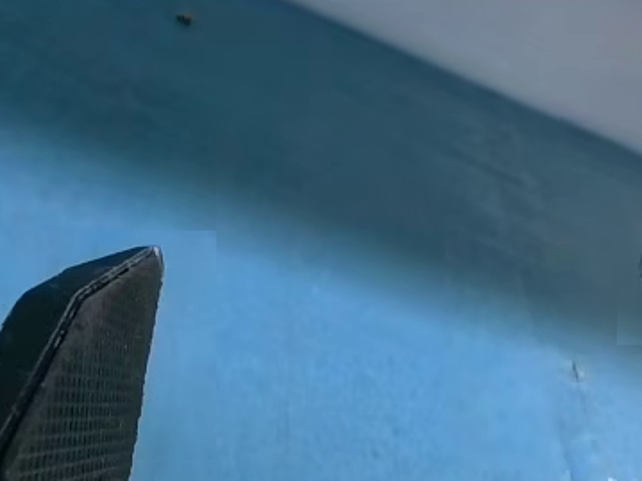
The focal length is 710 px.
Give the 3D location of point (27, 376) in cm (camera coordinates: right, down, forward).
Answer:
(-2.7, 1.3, 6.6)

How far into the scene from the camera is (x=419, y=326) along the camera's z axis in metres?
0.272

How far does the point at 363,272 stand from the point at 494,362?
2.47 inches

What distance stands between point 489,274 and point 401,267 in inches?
2.01

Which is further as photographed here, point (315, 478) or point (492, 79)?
point (492, 79)

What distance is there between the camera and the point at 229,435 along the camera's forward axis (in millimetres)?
200

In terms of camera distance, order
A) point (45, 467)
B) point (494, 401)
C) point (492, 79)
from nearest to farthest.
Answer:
point (45, 467) < point (494, 401) < point (492, 79)

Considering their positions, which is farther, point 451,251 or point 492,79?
point 492,79

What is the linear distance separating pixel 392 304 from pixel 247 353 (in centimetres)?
7.1

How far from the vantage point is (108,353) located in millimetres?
82

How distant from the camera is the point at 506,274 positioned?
0.324 m

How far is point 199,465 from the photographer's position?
0.623ft

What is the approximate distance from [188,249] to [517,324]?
0.148m

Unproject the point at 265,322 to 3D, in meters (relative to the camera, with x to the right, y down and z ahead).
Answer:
(-0.018, 0.027, 0.235)

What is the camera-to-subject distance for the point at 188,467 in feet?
0.617

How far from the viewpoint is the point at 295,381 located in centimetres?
22.4

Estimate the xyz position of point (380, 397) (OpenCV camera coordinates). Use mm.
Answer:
(20, 52, 237)

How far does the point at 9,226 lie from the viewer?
0.212 meters

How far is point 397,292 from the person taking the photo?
0.912ft

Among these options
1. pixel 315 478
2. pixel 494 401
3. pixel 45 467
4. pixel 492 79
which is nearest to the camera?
pixel 45 467

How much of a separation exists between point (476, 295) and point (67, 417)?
25.0 cm

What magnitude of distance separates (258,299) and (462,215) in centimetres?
13.6
